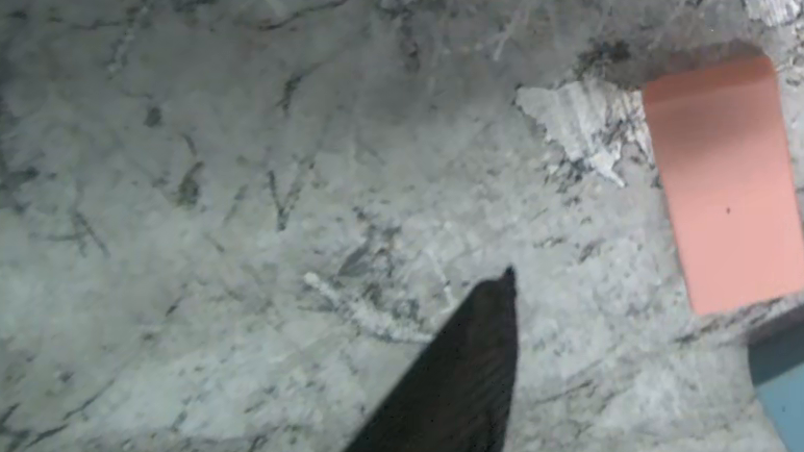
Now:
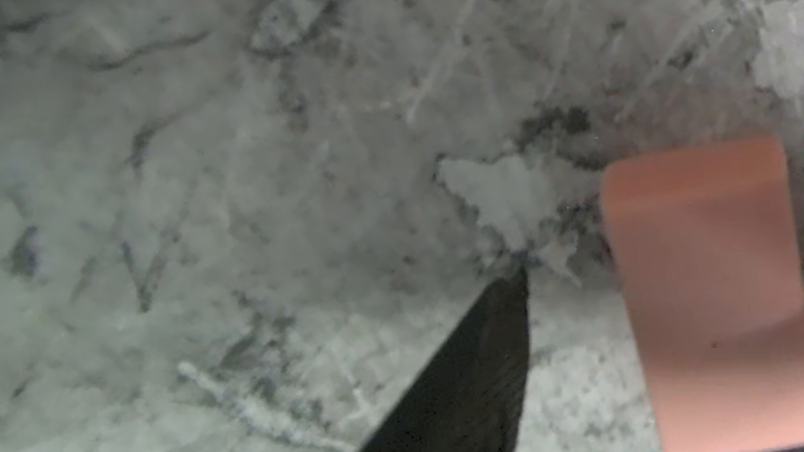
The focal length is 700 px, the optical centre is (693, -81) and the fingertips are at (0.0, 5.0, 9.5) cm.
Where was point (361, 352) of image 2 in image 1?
[452, 254]
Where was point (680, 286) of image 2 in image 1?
[701, 168]
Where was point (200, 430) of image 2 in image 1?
[318, 334]
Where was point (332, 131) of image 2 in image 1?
[438, 70]
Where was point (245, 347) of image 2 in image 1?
[359, 256]
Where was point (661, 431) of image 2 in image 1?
[691, 298]
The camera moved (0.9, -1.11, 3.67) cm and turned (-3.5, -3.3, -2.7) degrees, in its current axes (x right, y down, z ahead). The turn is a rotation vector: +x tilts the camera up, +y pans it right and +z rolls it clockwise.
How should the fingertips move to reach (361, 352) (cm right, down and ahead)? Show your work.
Same point in image 1: (452, 254)
Lens distortion: small
Corrected for the turn = (452, 254) rotated by (3.5, 3.3, 2.7) degrees = (488, 187)
Disparity in y = 187 - 352 = -165 px
Pixels from centre = 187 - (-81) = 268 px
Depth = (focal length * move down - pixels from centre * move ahead) / disparity = (700 * (-1.11) - 268 * 3.67) / (-165) = (-777 - 983.56) / (-165) = -1760.56 / (-165) = 10.7 cm
Right of the camera ~ -5.1 cm
Down from the camera ~ 6.2 cm
From the fingertips = (right, down, depth) - fingertips = (-5.1, 6.2, 10.7) - (0.0, 5.0, 9.5) = (-5.1, 1.2, 1.2) cm
Between the fingers? no
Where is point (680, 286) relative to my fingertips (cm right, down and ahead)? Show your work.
Same point in image 1: (701, 168)
Lens distortion: small
Corrected for the turn = (701, 168) rotated by (3.5, 3.3, 2.7) degrees = (730, 122)
Disparity in y = 122 - 286 = -164 px
Pixels from centre = 122 - (-81) = 203 px
Depth = (focal length * move down - pixels from centre * move ahead) / disparity = (700 * (-1.11) - 203 * 3.67) / (-164) = (-777 - 745.01) / (-164) = -1522.01 / (-164) = 9.3 cm
Right of the camera ~ -0.2 cm
Down from the camera ~ 4.6 cm
From the fingertips = (right, down, depth) - fingertips = (-0.2, 4.6, 9.3) - (0.0, 5.0, 9.5) = (-0.2, -0.4, -0.2) cm
Between the fingers? yes
